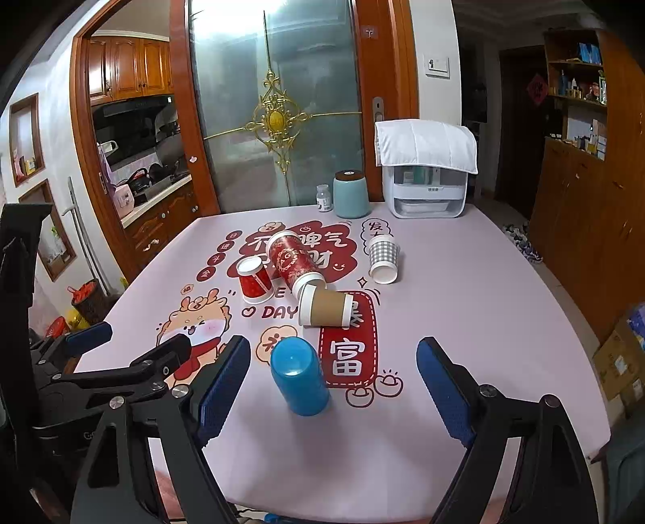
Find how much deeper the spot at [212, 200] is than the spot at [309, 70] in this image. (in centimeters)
28.7 cm.
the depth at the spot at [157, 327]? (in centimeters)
44.8 cm.
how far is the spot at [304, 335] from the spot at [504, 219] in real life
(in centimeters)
296.0 cm.
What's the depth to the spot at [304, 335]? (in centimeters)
41.7 cm.
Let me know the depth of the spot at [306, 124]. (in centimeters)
74.7 cm.
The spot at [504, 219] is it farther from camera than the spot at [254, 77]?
Yes.
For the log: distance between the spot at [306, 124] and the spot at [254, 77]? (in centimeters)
27.8 cm.
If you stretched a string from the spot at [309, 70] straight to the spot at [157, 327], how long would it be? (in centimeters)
89.2 cm.
